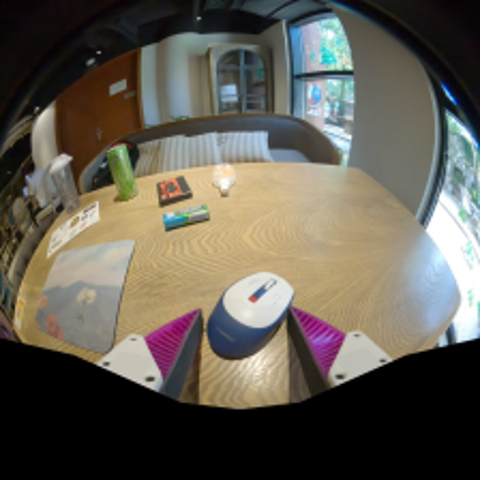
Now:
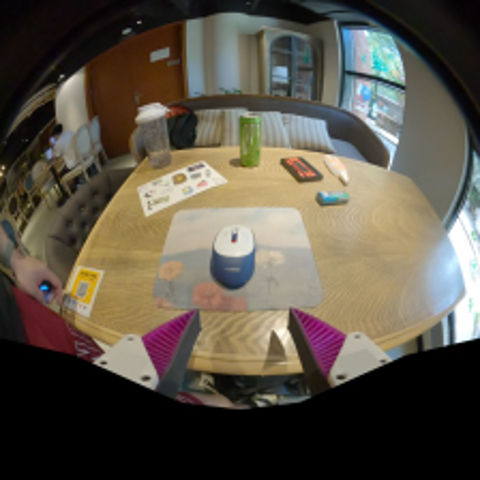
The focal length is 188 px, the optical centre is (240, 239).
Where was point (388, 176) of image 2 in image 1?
[317, 170]
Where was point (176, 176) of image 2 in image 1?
[74, 219]
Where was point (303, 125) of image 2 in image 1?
[238, 141]
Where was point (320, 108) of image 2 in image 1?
[261, 119]
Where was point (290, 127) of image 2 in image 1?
[224, 146]
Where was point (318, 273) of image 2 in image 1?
[116, 317]
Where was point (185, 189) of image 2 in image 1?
[71, 232]
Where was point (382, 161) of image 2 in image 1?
[331, 160]
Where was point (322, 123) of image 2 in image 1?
[262, 134]
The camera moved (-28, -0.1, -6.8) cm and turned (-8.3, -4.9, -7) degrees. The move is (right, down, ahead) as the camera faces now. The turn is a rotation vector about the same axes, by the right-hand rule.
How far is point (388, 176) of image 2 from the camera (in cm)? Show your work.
Match in image 1: (317, 170)
Lens distortion: too large to triangulate
Estimated depth: about 52.8 cm
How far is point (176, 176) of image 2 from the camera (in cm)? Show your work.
Match in image 1: (74, 219)
Lens distortion: too large to triangulate
Estimated depth: about 48.8 cm
